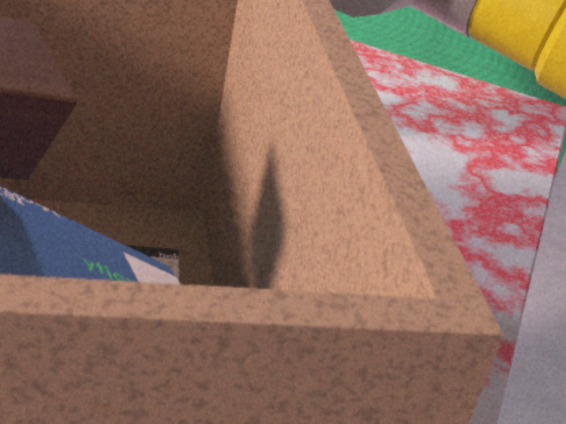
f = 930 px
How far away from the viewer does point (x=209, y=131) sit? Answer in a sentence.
Point (x=209, y=131) sits 61.2cm from the camera.
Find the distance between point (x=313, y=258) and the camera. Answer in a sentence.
From the lens, point (x=313, y=258) is about 34.3cm away.
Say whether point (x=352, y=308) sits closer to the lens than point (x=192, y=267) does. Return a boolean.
True
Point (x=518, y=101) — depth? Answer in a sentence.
Relative to the camera, point (x=518, y=101) sits at a depth of 93.7cm.
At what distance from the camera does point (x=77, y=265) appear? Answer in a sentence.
The distance between the lens and point (x=77, y=265) is 36.8cm.
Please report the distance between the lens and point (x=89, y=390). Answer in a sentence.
From where the picture was taken, point (x=89, y=390) is about 20.6cm away.
